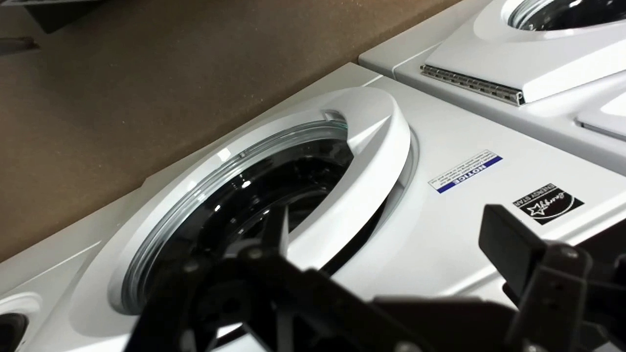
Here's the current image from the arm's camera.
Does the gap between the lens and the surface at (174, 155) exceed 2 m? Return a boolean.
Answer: False
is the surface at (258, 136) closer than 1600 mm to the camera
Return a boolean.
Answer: True
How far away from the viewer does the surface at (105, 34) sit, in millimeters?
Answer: 833 mm, roughly.
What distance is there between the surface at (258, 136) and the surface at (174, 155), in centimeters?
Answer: roughly 40.9 cm
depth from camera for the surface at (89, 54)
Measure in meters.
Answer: Maybe 0.842 m.
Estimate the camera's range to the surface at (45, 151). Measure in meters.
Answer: About 0.907 m from the camera.
